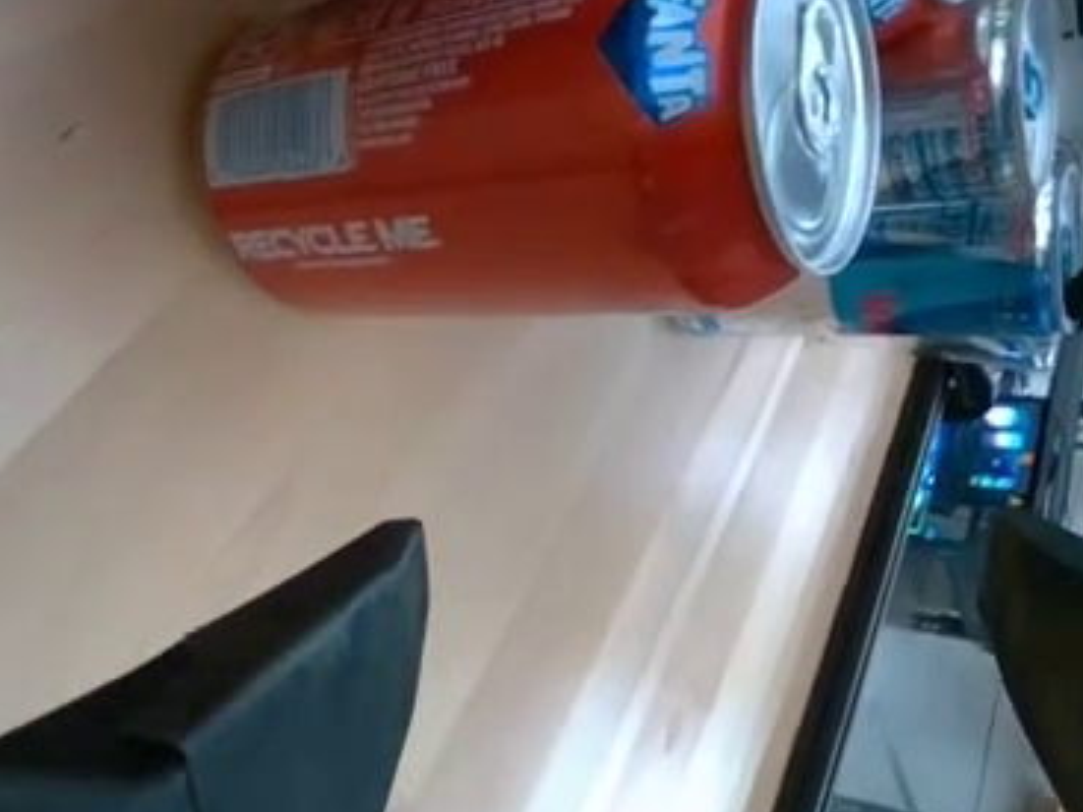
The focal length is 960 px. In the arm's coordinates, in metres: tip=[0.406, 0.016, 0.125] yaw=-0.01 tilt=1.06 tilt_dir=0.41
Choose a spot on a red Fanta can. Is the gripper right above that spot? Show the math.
Red Fanta can: pixel (556, 128)
Where the gripper would land: (72, 508)
Gap right in the picture ≈ 0.018 m
Gap up in the picture ≈ 0.060 m
Picture right, in the arm's axes = (cos(yaw), sin(yaw)) = (cos(-0.01), sin(-0.01)) = (1.000, -0.010)
Picture up, in the arm's axes = (-sin(yaw), cos(yaw)) = (0.010, 1.000)
Move = gap right × picture right + gap up × picture up = 0.018 × (1.000, -0.010) + 0.060 × (0.010, 1.000) = (0.019, 0.060) m
Goal = tip + move = (0.406, 0.016) + (0.019, 0.060) = (0.425, 0.076) m
Length of the move = √(0.019² + 0.060²) = 0.063 m
Lined up (within 0.02 m)? 0.063 ≥ 0.02, so no
